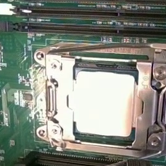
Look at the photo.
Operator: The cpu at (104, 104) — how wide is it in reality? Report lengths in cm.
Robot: Approximately 4.2 centimeters
